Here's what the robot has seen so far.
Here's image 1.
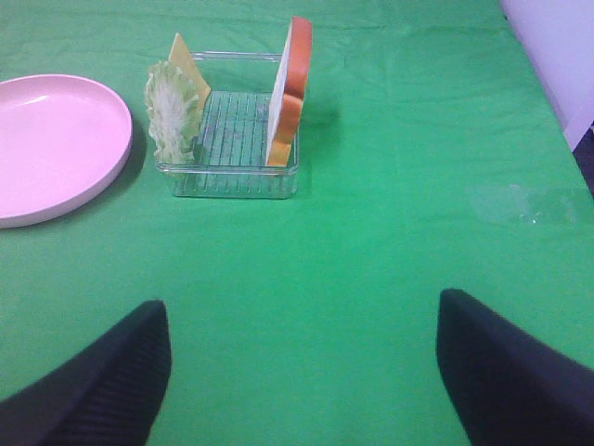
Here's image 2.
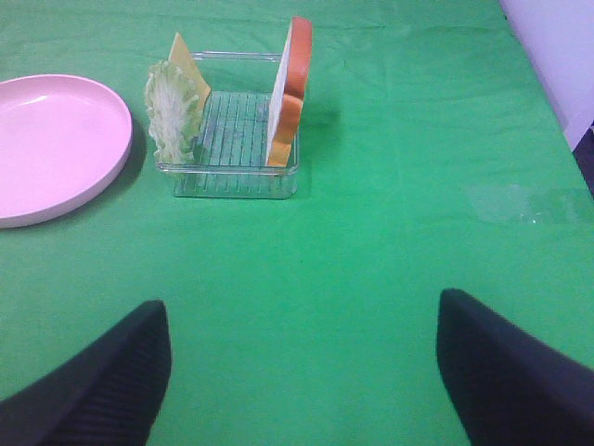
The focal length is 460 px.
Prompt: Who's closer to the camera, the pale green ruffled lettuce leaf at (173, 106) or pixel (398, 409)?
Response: pixel (398, 409)

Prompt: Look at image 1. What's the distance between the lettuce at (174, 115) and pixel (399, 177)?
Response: ~23.7 centimeters

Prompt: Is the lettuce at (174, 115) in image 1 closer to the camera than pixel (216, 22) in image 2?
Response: yes

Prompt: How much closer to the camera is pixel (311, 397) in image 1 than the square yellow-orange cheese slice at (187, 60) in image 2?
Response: 18.2 centimeters

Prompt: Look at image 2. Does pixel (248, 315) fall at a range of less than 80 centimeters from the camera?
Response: yes

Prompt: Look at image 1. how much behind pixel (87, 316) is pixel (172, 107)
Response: ~7.7 centimeters

